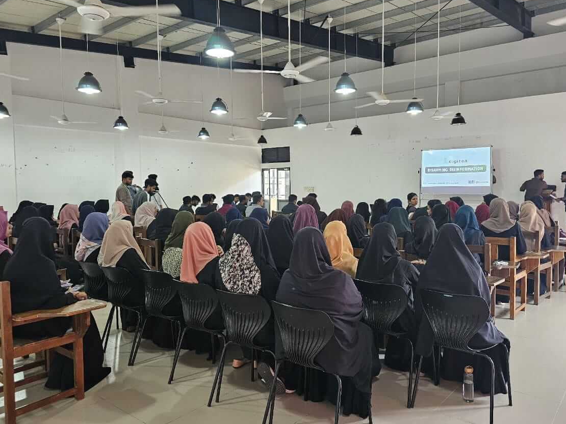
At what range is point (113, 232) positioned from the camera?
3728 millimetres

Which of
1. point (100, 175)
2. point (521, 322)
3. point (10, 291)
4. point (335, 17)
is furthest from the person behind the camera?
point (100, 175)

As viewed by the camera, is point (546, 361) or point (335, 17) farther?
point (335, 17)

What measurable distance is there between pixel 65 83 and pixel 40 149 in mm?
1585

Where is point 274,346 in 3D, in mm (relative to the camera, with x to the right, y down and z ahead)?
(-52, 851, 2746)

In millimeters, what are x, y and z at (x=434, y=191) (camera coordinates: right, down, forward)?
(3352, -453, 9475)

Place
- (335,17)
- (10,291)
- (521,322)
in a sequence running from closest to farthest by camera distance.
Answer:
(10,291), (521,322), (335,17)

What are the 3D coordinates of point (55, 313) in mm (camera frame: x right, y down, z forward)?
(-1370, 613, 2644)

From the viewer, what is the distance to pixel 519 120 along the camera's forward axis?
826 cm

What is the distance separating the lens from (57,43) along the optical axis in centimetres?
919

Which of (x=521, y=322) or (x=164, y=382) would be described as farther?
(x=521, y=322)

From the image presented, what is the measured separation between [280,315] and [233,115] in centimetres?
1054

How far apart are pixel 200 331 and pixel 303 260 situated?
1.54 metres

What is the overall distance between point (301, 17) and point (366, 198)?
462 cm

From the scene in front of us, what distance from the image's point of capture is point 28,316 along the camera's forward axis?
8.46ft

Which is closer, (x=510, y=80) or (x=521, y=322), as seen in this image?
(x=521, y=322)

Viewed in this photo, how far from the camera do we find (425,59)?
32.7 ft

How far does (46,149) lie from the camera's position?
9161 mm

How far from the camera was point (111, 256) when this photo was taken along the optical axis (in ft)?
12.1

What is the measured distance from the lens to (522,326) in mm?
4309

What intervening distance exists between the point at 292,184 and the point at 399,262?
9551 millimetres

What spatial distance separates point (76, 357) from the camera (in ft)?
9.40

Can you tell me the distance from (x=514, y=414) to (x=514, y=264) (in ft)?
7.16
